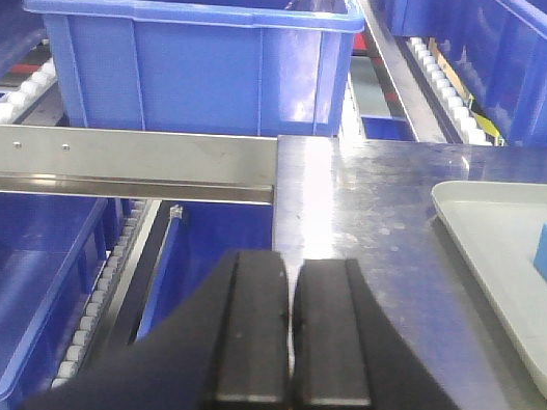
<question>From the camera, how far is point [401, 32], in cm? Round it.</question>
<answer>Around 101 cm</answer>
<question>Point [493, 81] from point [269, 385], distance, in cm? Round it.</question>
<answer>Around 71 cm</answer>
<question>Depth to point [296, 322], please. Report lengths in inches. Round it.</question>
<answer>Around 4 in</answer>
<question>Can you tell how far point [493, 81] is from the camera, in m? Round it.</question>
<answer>Around 0.69 m</answer>
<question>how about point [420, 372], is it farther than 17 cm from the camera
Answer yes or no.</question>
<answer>No</answer>
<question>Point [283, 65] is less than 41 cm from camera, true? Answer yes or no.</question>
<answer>No</answer>
